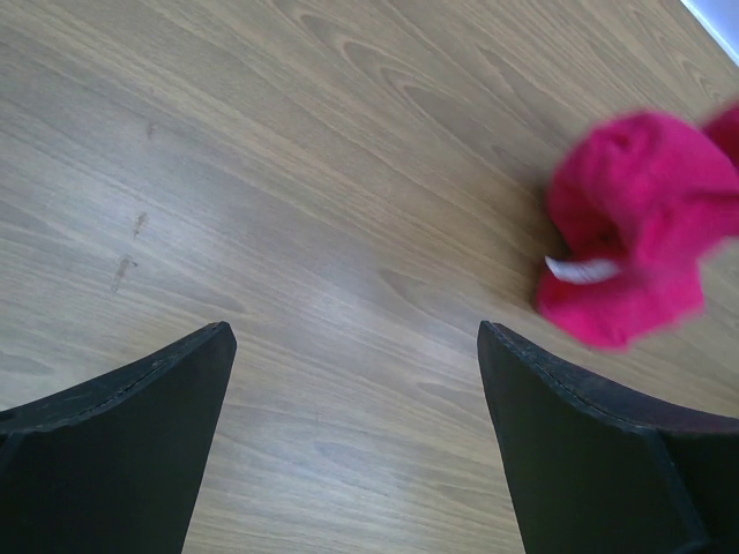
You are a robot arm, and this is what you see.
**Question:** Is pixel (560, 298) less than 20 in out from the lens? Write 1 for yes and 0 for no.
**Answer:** 1

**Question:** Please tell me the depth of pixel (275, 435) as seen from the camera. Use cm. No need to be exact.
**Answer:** 31 cm.

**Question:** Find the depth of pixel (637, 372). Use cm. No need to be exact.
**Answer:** 47 cm.

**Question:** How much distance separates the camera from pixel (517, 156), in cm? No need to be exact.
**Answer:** 41 cm.

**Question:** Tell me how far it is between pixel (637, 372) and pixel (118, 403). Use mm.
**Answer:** 511 mm.

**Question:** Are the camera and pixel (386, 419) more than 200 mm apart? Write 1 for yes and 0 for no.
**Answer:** 1

